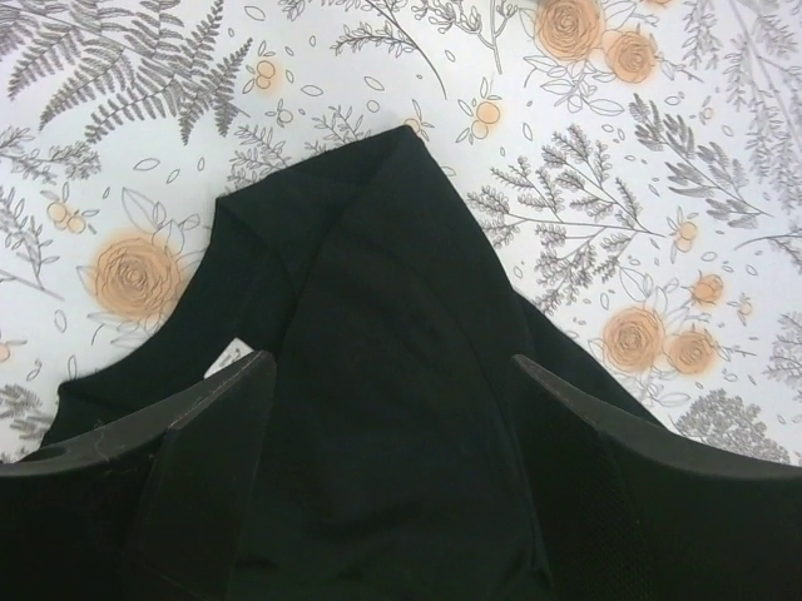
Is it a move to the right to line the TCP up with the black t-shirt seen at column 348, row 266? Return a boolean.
False
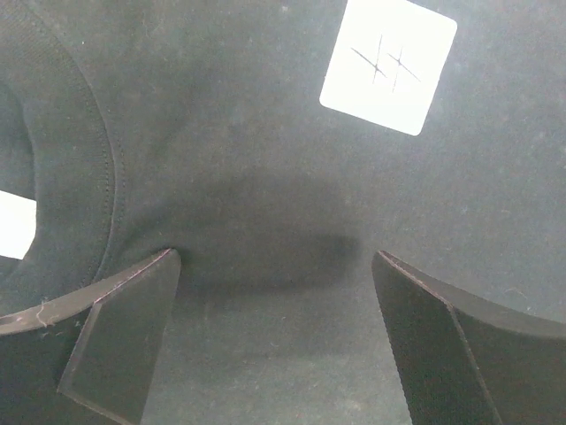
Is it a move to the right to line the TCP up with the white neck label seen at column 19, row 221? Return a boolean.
False
